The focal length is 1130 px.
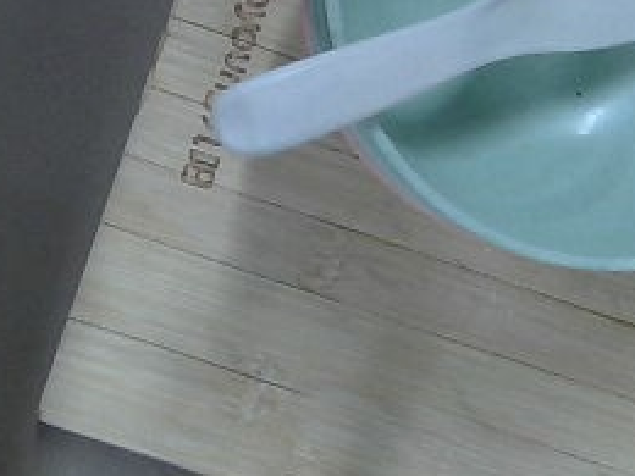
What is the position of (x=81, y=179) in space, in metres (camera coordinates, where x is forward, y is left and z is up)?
(0.351, 0.074, 0.018)

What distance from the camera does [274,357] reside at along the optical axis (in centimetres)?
35.0

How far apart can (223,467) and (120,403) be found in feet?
0.122

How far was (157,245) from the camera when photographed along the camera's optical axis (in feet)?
1.131

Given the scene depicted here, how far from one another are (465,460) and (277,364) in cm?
6.5

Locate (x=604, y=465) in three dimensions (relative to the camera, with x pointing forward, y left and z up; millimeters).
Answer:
(363, -89, -70)

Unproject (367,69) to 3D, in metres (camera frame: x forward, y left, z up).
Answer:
(0.241, -0.011, 0.036)

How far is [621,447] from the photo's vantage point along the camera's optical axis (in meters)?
0.363

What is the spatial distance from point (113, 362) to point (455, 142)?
130mm

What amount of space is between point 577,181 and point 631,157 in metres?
0.016

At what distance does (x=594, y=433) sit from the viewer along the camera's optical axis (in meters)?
0.362

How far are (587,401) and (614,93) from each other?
0.349ft

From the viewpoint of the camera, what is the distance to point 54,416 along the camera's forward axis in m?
0.346

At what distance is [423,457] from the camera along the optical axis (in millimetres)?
357

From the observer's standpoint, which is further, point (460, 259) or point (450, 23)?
point (460, 259)

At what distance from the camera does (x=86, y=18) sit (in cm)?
34.9

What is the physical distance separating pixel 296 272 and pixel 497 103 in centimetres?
8.8

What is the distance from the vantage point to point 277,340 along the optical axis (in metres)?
0.350

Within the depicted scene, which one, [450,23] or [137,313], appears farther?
[137,313]

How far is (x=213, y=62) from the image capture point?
343 mm
